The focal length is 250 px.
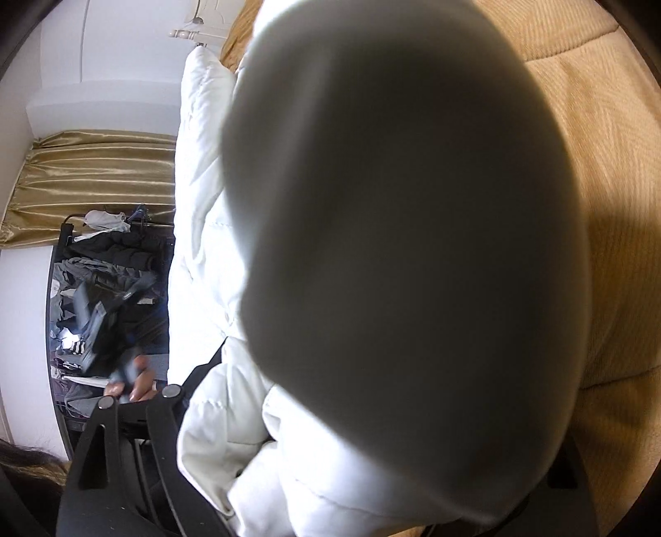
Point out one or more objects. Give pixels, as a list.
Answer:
- gold satin curtain (95, 181)

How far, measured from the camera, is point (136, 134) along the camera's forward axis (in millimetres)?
1386

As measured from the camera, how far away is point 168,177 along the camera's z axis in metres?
1.568
